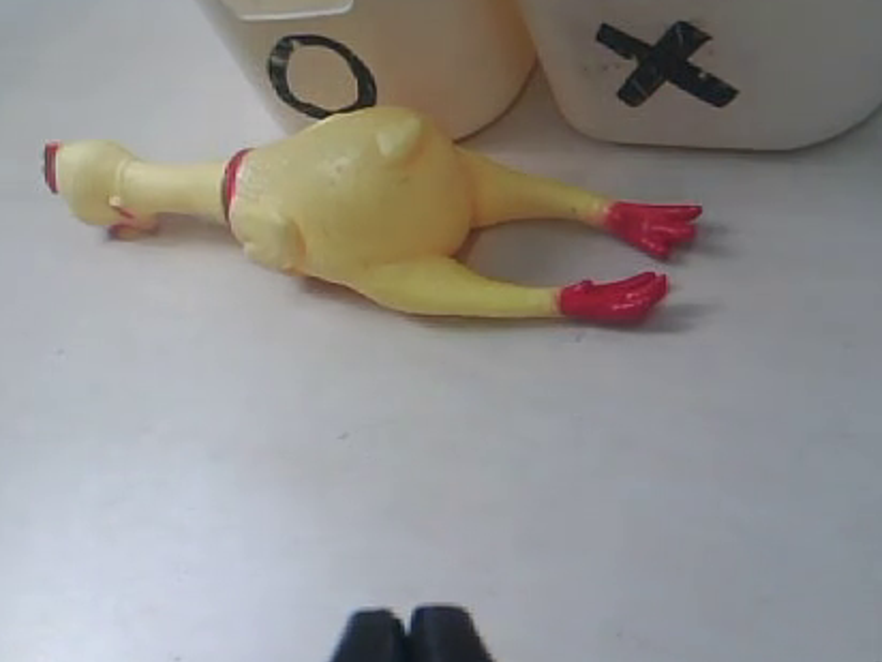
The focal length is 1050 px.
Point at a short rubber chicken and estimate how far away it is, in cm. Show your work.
Location: (365, 202)
Endpoints: (345, 285), (392, 107)
Size in the image = √((392 − 345)² + (285 − 107)²) = 184 px
Physical size ≈ 8.2 cm
Distance = focal length × physical size / size in the image = 1050 × 8.2 / 184 = 46.8 cm
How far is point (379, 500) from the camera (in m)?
0.44
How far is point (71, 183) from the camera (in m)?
0.59
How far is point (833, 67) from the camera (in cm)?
42.8
